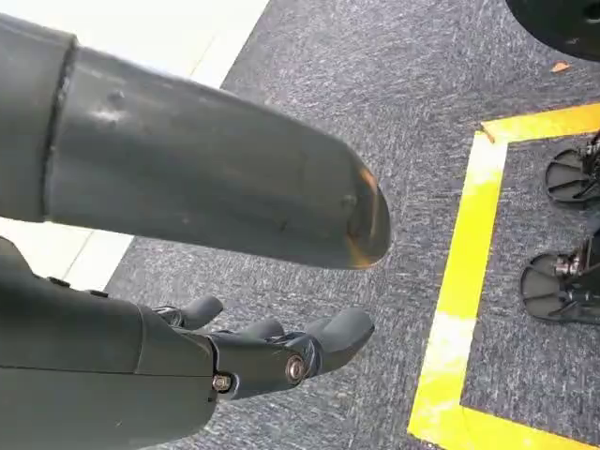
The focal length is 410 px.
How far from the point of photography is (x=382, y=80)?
0.933m

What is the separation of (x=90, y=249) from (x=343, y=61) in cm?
86.3

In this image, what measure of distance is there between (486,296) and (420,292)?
0.302ft

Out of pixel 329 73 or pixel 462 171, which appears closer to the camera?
pixel 462 171

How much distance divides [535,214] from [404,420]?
0.338 meters

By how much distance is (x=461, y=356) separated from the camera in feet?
1.809

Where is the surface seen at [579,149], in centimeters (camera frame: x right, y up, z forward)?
(35.3, 9.6, 54.2)

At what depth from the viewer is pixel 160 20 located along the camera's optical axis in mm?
1246

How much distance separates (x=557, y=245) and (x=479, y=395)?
0.221 m

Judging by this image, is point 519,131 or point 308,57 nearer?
point 519,131

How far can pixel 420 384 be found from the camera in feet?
1.832

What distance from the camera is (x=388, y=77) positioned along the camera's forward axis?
928mm

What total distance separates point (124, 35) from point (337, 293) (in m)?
1.008

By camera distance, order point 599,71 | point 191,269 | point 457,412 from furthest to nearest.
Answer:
1. point 191,269
2. point 599,71
3. point 457,412

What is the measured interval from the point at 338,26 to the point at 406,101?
17.31 inches

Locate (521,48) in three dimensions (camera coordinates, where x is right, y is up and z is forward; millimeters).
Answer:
(401, 321, 770)

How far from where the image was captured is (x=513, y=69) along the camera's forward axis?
757mm

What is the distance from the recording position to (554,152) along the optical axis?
2.057 feet

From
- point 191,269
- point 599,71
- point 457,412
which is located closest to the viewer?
point 457,412

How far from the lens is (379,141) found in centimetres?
84.2

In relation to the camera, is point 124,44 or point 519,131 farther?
point 124,44

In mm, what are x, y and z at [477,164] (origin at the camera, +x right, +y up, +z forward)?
(288, 99, 688)

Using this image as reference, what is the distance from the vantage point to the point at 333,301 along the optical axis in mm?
702
